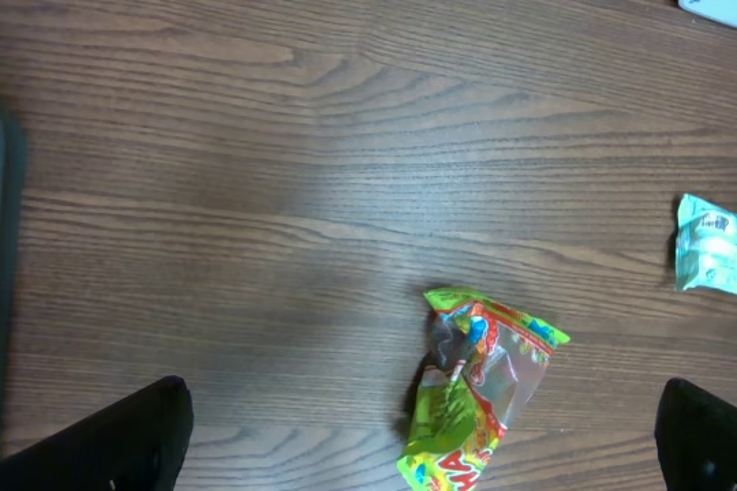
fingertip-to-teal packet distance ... 38.2 centimetres.
